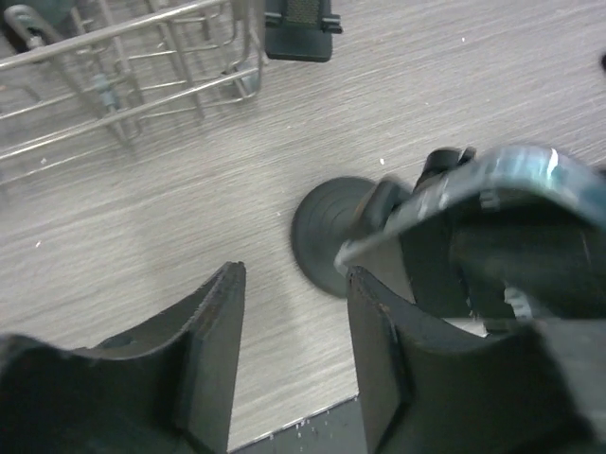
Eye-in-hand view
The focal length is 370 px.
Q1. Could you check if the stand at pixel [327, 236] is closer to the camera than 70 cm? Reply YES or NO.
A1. YES

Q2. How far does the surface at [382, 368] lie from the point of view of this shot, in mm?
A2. 89 mm

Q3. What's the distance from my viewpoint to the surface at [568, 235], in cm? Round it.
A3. 9 cm

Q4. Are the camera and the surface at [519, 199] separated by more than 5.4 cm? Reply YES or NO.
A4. YES

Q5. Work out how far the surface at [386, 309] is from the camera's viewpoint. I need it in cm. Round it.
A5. 10 cm

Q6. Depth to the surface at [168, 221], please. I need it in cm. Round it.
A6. 32 cm

